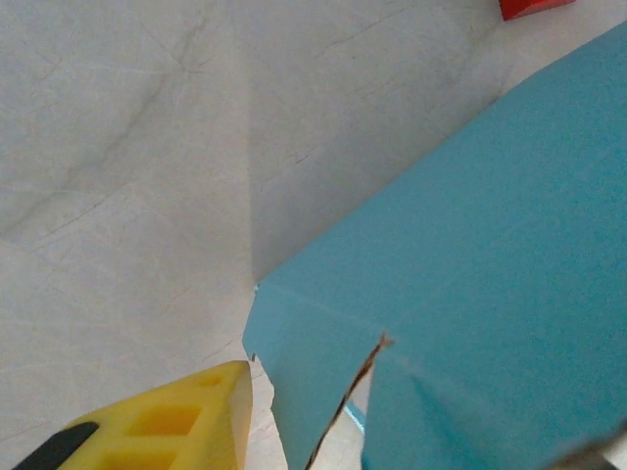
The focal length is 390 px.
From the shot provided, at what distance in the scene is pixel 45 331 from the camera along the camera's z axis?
168mm

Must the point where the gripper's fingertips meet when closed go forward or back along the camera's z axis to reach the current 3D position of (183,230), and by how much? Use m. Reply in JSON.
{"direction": "forward", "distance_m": 0.092}

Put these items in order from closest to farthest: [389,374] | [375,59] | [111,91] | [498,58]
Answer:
1. [389,374]
2. [111,91]
3. [375,59]
4. [498,58]

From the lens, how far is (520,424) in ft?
0.199

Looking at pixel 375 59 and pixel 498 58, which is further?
pixel 498 58

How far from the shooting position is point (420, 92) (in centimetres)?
22.3

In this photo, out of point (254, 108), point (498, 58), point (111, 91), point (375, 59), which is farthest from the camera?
point (498, 58)

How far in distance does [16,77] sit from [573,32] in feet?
1.076

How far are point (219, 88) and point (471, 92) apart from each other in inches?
5.99

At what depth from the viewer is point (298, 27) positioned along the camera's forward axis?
19.9 centimetres

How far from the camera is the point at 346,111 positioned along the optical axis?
209 mm

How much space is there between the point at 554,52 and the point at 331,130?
0.173 m

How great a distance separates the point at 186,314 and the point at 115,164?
0.256 feet

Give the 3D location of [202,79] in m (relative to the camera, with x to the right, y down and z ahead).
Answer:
(-0.051, -0.076, 0.185)

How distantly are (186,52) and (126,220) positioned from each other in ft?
0.279

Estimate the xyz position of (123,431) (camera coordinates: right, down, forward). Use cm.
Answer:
(-3.0, 3.2, 6.2)

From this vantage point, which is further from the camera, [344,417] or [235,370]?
[344,417]

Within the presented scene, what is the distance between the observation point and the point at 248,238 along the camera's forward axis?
0.640 ft

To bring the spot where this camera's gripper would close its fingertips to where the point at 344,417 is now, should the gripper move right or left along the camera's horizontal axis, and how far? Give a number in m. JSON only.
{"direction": "right", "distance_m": 0.020}

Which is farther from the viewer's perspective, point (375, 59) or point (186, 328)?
point (375, 59)

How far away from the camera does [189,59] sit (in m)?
0.183

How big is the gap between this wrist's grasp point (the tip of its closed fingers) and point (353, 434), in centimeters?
14.9

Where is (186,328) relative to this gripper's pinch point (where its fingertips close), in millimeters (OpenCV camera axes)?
(-60, 10, 95)

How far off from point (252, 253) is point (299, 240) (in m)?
0.026

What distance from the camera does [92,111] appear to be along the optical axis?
17.1 cm

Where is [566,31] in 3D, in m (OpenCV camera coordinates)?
(0.175, -0.138, 0.258)

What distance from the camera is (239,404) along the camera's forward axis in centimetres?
8.2
